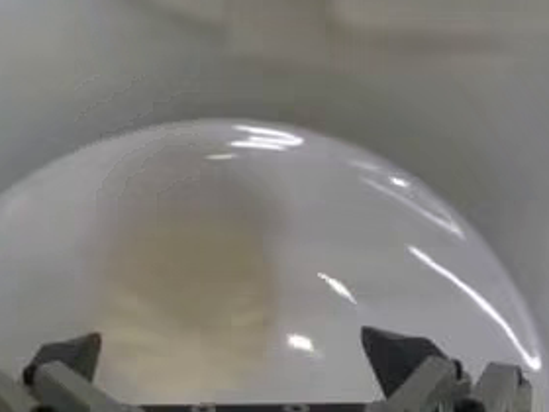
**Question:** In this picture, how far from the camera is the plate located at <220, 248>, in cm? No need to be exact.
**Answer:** Around 29 centimeters.

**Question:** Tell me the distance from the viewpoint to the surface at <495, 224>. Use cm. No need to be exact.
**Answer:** Its depth is about 33 centimeters.

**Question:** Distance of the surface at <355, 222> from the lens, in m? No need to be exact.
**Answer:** The surface at <355, 222> sits about 0.30 meters away.

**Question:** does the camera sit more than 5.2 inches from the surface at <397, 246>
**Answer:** Yes.

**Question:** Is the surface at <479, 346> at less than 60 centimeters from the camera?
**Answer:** Yes.

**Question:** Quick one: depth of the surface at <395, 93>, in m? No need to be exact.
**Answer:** Roughly 0.32 meters.

